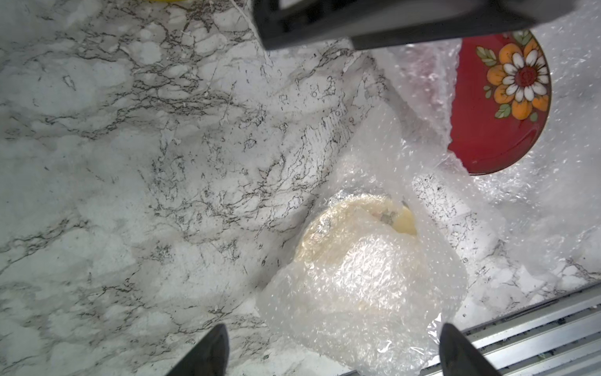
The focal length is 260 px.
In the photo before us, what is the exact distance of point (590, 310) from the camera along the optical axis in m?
0.268

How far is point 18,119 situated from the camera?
0.956 ft

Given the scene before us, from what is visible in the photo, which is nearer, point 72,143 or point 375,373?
point 375,373

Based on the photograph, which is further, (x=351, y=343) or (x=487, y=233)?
(x=487, y=233)

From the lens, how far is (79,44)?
0.937 feet

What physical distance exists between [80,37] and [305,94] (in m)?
0.227

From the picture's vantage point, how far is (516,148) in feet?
0.835

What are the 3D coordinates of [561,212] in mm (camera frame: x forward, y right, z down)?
(263, 291, 25)

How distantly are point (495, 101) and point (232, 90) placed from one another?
0.276 m

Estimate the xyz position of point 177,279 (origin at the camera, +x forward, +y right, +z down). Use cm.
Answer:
(29.0, -12.6, 8.9)

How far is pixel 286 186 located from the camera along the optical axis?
281mm

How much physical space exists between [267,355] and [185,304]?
3.96 inches

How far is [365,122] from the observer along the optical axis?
0.270 metres

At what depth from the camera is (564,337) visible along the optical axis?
10.48 inches

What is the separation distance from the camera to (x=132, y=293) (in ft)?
0.962

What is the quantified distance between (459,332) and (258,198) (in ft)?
0.741

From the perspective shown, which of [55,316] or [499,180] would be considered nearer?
[499,180]

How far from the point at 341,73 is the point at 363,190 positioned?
0.117 meters

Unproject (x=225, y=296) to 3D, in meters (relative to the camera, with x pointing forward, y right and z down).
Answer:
(0.288, -0.077, 0.107)

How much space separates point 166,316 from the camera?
11.50 inches

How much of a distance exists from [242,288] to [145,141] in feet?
0.568
